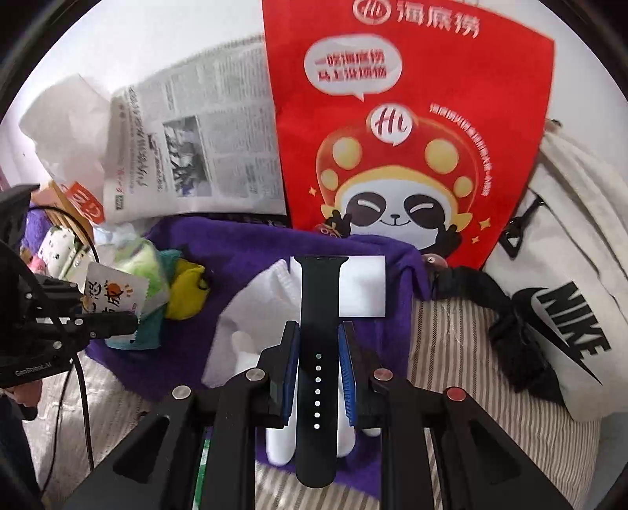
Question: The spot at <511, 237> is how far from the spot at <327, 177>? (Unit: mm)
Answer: 188

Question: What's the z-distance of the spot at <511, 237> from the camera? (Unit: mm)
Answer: 175

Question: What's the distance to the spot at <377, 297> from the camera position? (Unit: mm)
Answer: 189

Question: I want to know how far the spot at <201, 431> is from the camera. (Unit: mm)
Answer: 61

